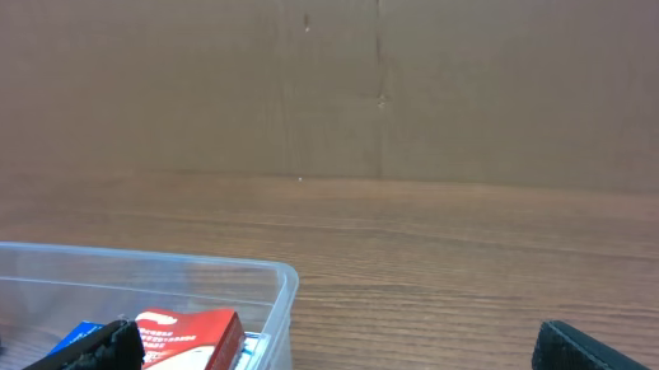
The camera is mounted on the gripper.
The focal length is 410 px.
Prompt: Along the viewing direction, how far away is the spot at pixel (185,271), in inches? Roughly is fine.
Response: About 12in.

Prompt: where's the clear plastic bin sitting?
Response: on the wooden table

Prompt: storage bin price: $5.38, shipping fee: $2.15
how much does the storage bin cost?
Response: the storage bin costs $5.38.

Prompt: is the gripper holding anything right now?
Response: no, it doesn't seem to be holding anything.

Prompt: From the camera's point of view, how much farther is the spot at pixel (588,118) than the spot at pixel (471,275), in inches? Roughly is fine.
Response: About 5in.

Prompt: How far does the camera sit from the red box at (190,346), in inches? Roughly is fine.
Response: About 10in.

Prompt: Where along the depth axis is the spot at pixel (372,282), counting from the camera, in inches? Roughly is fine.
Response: About 16in.

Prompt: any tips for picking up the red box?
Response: grip it gently so it doesn't crush

